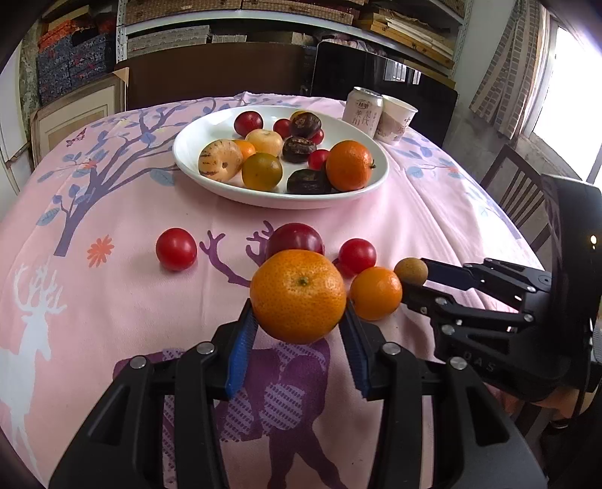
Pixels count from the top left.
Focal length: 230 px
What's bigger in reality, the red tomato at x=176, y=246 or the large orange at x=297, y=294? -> the large orange
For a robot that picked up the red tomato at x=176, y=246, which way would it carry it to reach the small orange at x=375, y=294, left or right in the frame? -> right
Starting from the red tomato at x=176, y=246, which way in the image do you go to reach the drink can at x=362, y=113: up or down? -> up
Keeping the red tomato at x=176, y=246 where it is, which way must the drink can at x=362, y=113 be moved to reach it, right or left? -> left
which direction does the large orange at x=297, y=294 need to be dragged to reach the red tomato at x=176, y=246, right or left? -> left
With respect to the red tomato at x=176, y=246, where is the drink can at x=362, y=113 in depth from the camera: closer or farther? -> farther
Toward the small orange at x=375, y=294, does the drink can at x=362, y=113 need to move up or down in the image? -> down
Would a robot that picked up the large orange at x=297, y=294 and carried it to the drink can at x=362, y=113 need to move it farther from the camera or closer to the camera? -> farther
